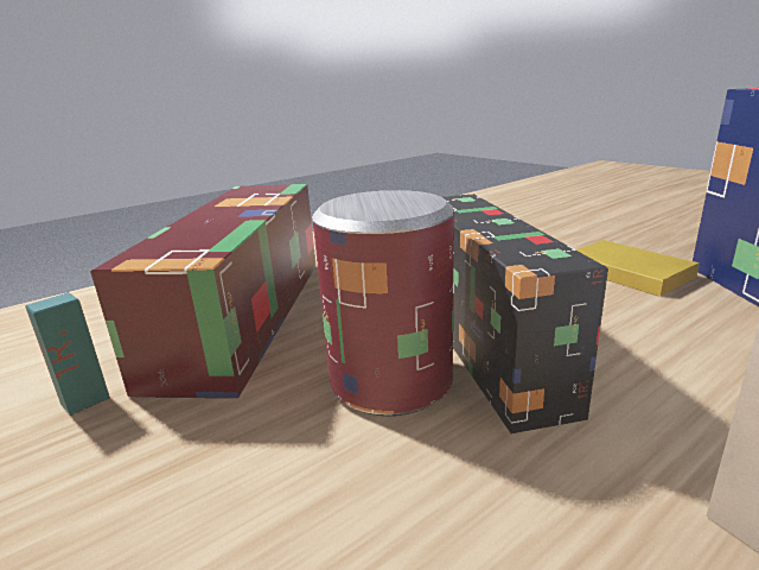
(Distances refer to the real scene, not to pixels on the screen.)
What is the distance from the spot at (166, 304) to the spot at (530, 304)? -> roughly 19.2 cm
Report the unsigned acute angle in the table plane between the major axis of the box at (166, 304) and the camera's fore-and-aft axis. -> roughly 6 degrees
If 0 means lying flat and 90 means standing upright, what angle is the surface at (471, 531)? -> roughly 0 degrees
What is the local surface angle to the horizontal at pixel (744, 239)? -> roughly 90 degrees
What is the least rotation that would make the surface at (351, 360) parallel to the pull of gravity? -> roughly 0 degrees
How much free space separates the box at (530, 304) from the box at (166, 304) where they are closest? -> roughly 10.7 cm
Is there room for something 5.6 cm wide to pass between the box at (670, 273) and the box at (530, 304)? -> yes
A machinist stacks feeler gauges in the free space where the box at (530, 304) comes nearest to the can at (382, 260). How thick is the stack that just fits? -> roughly 1.1 cm
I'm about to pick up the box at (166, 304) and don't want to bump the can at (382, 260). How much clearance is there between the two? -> roughly 5.2 cm
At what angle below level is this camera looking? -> roughly 23 degrees
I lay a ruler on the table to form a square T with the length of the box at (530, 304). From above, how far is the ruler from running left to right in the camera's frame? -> roughly 10 degrees
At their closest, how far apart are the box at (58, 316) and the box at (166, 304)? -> roughly 1.1 cm
